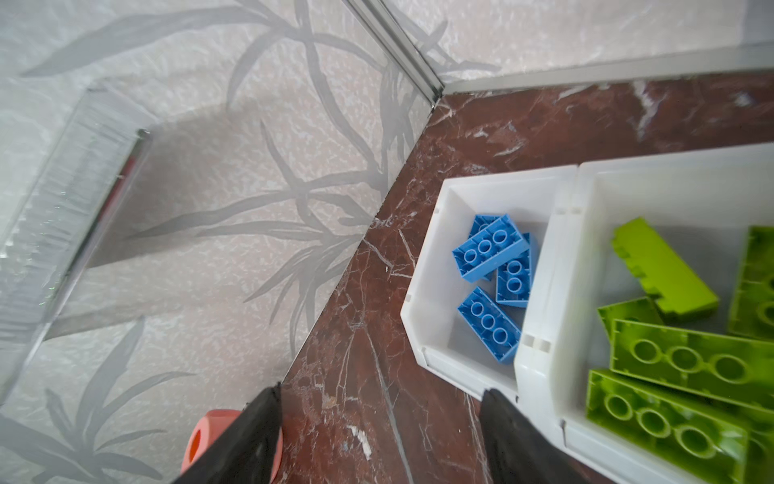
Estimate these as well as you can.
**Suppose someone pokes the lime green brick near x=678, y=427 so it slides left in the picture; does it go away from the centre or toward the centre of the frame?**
toward the centre

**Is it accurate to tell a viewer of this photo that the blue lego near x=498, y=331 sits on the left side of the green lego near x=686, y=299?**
yes

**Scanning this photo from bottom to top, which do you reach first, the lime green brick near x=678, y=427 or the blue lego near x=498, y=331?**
the lime green brick

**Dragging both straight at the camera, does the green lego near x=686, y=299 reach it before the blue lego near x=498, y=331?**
yes

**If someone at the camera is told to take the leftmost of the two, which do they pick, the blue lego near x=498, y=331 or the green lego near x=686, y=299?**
the blue lego

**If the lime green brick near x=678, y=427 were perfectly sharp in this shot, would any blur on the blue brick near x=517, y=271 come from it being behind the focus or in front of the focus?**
behind the focus

